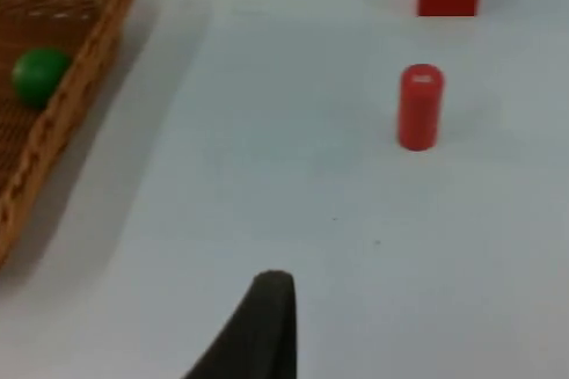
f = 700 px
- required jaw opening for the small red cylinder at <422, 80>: 1.0in.
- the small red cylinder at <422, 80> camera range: 17.7in.
